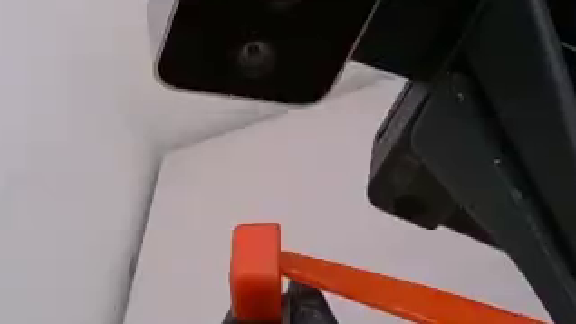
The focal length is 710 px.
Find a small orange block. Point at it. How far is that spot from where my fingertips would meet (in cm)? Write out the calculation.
Where the fingertips would meet: pixel (278, 319), depth ~ 9.5 cm
Small orange block: pixel (256, 286), depth ~ 7.6 cm
Forward = object depth - fingertip depth = 7.6 - 9.5 = -1.9 cm
Right of the fingertips ~ -0.2 cm
Down from the fingertips ~ -1.0 cm
Straight-line distance = sqrt(forward**2 + right**2 + down**2) = sqrt((-1.9)**2 + (-0.2)**2 + (-1.0)**2) = 2.2 cm
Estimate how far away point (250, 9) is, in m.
0.143
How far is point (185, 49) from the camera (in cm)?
14.5
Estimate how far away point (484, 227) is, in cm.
12.3
